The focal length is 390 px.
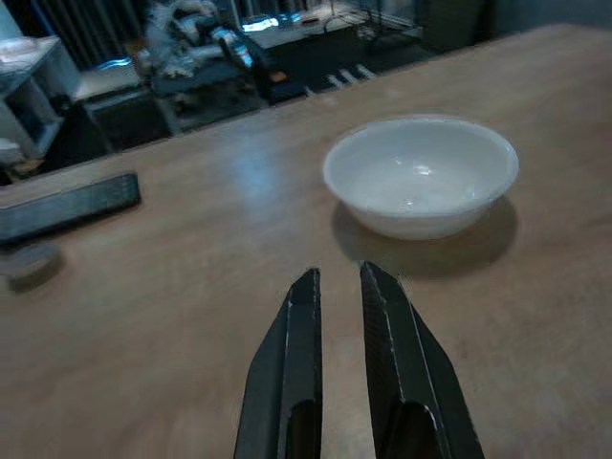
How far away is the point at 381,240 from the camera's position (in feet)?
1.03

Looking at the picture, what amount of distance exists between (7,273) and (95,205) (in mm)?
104

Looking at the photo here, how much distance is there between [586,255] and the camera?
10.57 inches

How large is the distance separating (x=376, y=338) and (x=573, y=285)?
22.6cm

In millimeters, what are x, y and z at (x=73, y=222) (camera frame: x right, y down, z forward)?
(-248, -10, 405)

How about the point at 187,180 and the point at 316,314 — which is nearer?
the point at 316,314

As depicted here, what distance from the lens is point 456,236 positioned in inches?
11.93

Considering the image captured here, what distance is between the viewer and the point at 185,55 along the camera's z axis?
1.74 metres

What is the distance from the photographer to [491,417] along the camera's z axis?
0.651ft

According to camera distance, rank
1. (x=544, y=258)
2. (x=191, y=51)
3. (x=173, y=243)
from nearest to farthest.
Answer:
1. (x=544, y=258)
2. (x=173, y=243)
3. (x=191, y=51)

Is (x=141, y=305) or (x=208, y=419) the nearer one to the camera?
(x=208, y=419)

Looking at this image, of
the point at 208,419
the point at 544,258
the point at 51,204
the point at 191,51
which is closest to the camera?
the point at 208,419

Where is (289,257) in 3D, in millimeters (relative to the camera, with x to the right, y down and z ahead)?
(-19, 21, 318)

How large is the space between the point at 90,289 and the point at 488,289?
0.31m

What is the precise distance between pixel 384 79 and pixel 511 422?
49.7cm

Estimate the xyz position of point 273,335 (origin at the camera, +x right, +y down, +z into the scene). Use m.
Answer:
(-0.008, 0.021, 0.079)

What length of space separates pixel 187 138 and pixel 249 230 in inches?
9.74

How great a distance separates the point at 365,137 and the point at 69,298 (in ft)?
0.94

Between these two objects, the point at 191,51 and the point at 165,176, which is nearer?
the point at 165,176

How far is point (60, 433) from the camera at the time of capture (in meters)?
0.23

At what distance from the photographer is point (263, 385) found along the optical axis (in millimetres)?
69

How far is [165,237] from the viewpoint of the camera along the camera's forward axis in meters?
0.37

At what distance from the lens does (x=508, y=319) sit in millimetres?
240
